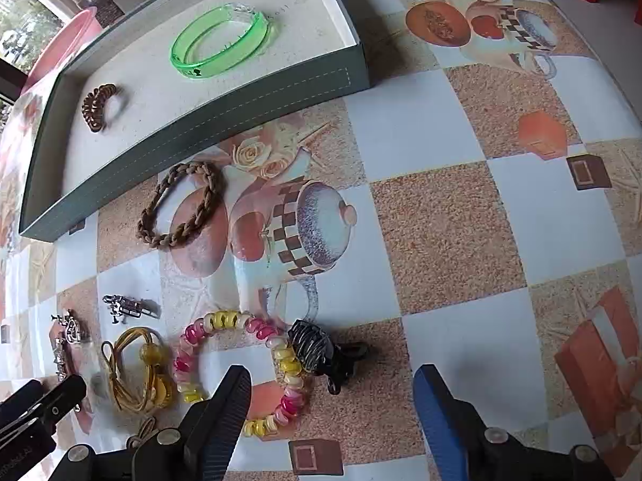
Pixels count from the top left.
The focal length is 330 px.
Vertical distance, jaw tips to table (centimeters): 1.9
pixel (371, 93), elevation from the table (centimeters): 0.0
